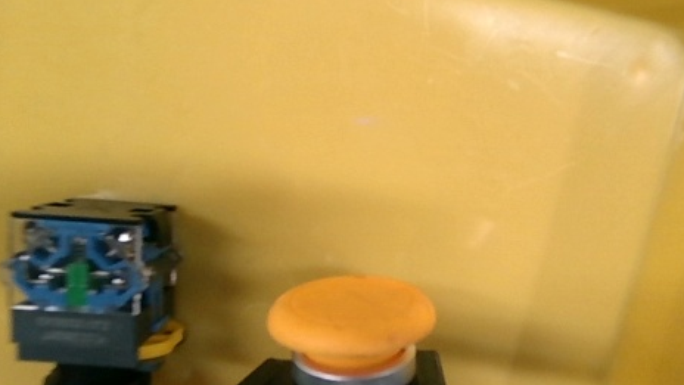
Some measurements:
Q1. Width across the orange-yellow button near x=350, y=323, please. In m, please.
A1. 0.038 m

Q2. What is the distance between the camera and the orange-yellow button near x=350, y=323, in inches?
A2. 5.0 in

